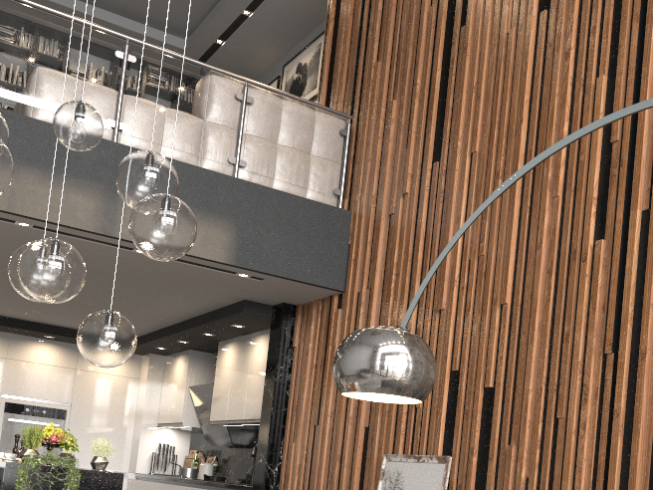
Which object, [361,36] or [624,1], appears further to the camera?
[361,36]

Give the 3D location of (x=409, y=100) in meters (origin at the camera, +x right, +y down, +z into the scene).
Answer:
(0.57, -0.96, 6.26)

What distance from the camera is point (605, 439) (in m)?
3.85

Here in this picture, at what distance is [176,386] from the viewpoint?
973 cm

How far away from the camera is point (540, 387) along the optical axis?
433 cm

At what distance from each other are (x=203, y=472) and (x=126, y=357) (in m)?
5.96

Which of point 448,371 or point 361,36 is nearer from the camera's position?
point 448,371

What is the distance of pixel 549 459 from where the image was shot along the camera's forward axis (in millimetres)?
4146

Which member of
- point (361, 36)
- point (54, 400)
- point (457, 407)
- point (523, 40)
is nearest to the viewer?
point (457, 407)

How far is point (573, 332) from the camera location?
425 cm

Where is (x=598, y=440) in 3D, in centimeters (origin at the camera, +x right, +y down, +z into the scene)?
(126, 89, 390)

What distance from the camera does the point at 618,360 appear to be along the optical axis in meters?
3.89

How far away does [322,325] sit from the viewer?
669 cm

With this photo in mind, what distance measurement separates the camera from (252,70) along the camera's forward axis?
1044 cm

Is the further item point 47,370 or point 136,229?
point 47,370

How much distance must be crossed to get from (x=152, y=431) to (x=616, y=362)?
23.5ft

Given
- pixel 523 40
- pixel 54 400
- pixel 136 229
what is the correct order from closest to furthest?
1. pixel 136 229
2. pixel 523 40
3. pixel 54 400

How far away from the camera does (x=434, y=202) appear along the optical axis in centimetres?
568

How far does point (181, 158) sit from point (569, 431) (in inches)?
132

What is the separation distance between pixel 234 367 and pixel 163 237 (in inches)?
208

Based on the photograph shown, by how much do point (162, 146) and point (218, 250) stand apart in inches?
30.2

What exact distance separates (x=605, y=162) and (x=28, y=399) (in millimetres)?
7494

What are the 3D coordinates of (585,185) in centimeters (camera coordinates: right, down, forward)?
(130, -29, 445)
